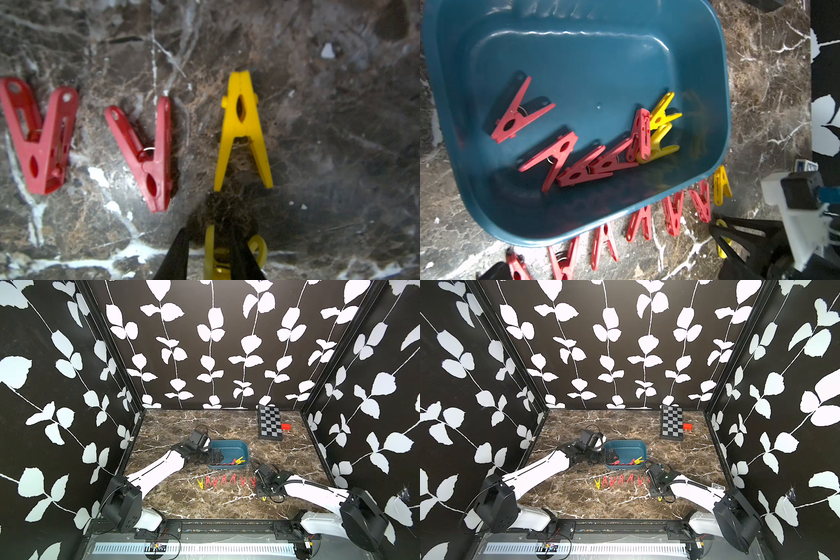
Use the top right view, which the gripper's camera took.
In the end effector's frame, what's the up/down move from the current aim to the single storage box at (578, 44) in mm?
Estimate: 77 mm up.

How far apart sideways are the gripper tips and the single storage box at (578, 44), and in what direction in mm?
That's 34 mm left.

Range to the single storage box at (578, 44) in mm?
Around 207 mm.

